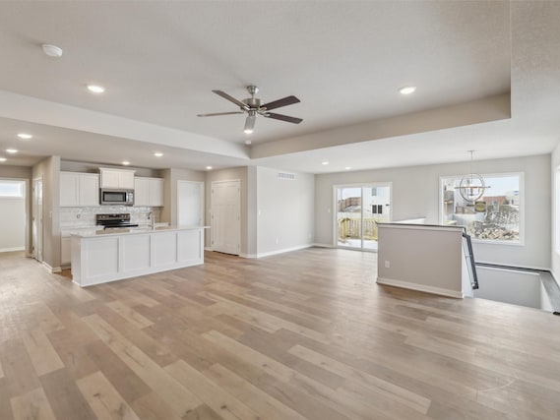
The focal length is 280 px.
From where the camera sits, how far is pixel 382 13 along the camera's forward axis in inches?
78.4

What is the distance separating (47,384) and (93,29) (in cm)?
282

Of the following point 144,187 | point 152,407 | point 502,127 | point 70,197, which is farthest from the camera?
point 144,187

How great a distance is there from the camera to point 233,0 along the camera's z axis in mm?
1889

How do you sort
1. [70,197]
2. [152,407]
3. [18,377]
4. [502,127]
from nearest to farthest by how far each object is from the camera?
[152,407] → [18,377] → [502,127] → [70,197]

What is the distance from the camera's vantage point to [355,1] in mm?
1883

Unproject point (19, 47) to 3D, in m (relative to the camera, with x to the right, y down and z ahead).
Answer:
(-2.29, -1.43, 2.45)

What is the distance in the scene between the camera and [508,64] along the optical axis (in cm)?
266

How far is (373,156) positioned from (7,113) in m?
5.94

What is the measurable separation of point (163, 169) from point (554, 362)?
8765 millimetres

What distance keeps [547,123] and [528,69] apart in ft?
6.91

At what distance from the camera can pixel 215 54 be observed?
101 inches

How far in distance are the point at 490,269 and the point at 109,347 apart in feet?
23.1

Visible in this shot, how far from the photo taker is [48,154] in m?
5.89

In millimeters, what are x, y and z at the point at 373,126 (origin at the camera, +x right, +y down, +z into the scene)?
(1512, -1353, 4451)

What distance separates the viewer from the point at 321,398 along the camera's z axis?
6.53ft

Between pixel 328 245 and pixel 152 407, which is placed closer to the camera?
pixel 152 407

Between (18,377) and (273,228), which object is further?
(273,228)

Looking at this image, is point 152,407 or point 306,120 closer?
point 152,407

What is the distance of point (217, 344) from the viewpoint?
2768mm

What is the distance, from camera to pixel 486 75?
2.90 meters

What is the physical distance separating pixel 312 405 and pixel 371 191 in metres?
7.17

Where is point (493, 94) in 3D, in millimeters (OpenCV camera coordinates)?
(2643, -1425, 3393)
